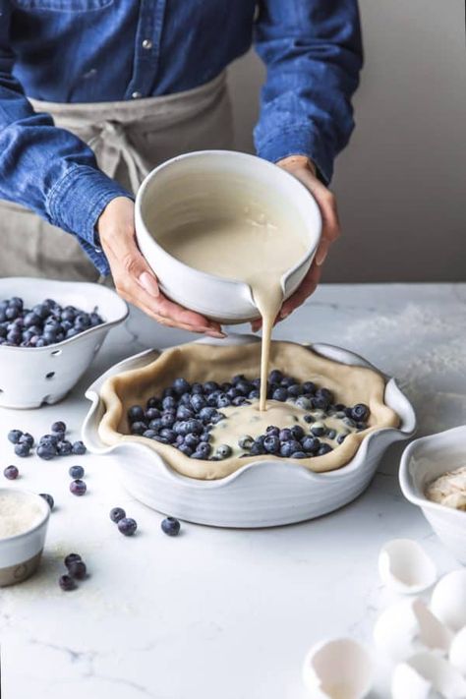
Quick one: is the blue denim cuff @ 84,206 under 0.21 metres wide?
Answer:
yes
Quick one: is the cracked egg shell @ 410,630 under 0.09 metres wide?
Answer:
yes
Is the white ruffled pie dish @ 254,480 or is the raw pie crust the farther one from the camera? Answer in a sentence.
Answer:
The farther one is the raw pie crust.
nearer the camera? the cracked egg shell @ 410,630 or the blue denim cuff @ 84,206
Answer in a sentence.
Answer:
The cracked egg shell is the nearer one.
